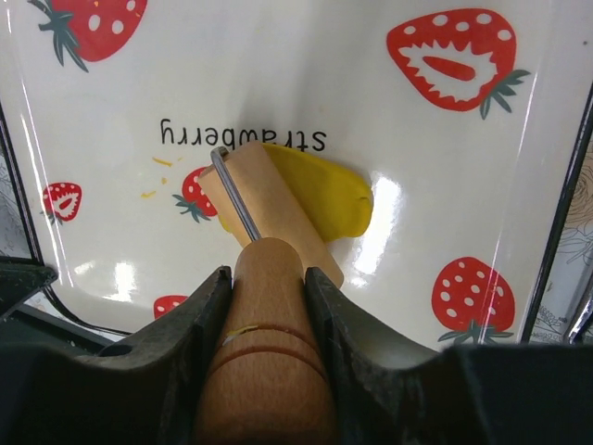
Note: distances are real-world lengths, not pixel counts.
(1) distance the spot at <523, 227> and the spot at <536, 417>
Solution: 8.7 inches.
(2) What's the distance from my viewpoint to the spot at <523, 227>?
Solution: 8.9 inches.
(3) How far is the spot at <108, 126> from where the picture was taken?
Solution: 10.3 inches.
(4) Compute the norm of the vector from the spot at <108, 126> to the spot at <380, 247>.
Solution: 7.7 inches.
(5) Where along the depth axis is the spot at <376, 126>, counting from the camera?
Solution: 8.8 inches.
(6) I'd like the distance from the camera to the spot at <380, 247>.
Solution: 9.8 inches.
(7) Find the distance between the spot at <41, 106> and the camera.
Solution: 10.6 inches.
